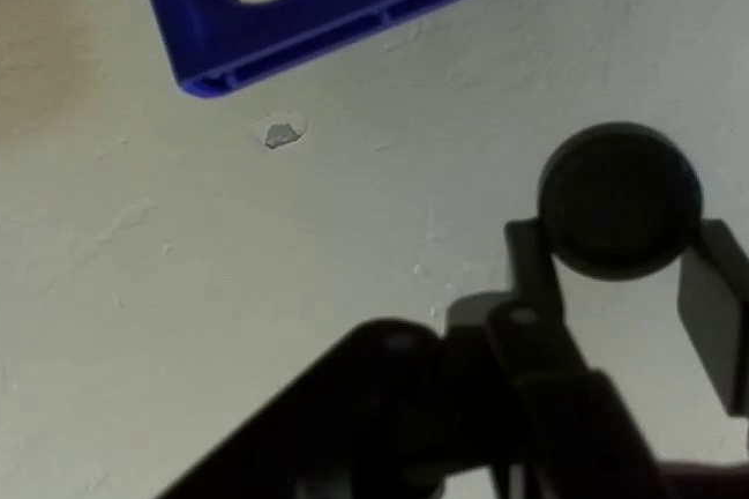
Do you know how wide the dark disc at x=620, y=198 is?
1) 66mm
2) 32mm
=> 2
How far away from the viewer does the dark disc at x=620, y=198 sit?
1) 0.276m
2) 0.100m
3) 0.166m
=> 3
